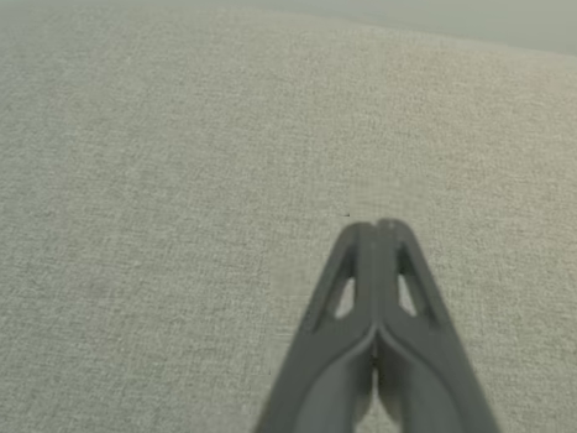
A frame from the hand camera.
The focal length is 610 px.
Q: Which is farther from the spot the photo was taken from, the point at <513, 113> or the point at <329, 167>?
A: point at <513, 113>
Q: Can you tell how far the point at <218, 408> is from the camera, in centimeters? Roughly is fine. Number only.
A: 22
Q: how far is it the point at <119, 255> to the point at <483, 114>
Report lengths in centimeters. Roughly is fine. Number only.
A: 23
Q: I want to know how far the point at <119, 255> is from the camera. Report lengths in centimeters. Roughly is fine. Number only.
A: 27
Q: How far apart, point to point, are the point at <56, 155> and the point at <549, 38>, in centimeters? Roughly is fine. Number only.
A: 66
